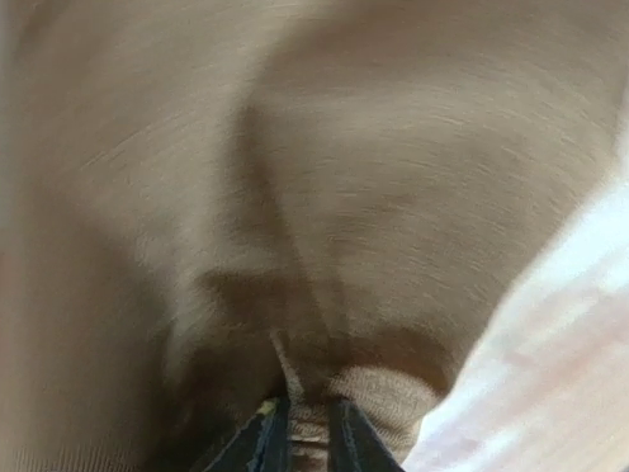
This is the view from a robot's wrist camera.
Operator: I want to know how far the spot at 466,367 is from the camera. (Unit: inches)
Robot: 7.0 in.
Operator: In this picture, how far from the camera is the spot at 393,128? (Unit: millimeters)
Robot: 134 mm.
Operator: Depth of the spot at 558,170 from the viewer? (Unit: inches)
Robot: 5.9 in.
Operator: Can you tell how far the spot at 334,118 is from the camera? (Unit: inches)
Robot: 5.1 in.
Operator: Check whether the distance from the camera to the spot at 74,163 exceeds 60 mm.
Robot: Yes.
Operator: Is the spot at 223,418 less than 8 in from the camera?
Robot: Yes.
